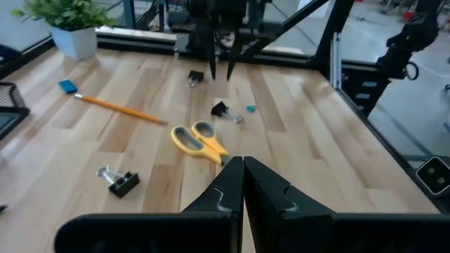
Along the gripper's pointing direction, how far is the fingertip plane from the blue eraser at 69,88, in centimetres? Reply in plain English.
Looking down the gripper's axis, the fingertips are behind the blue eraser at 69,88 by 32.6 cm.
Which way, and how far, should the hand shift sideways to be centered on the blue eraser at 69,88, in centimetres? Reply in plain English.
In the left-right direction, the blue eraser at 69,88 is displaced from the claw by 30.6 cm left.
